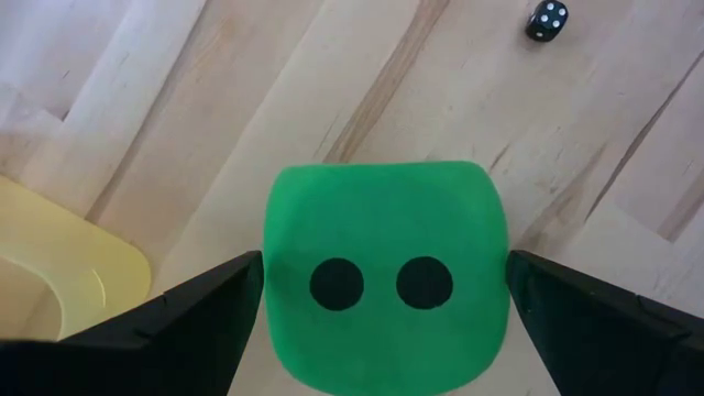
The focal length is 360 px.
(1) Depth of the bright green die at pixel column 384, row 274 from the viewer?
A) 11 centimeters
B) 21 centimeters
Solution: A
